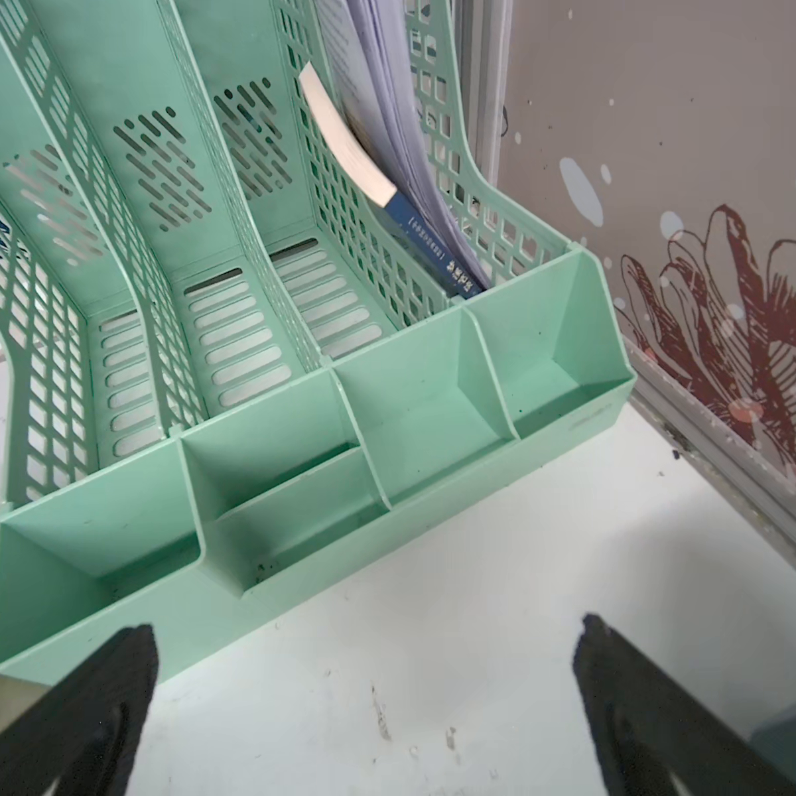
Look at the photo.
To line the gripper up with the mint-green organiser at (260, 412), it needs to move 5.3 centimeters left.
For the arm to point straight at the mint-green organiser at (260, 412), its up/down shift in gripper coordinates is 2.4 centimeters down.
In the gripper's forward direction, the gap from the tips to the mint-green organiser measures 14.0 centimeters.
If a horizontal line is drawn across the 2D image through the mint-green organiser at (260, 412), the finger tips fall below it.
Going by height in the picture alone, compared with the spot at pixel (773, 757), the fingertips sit higher.
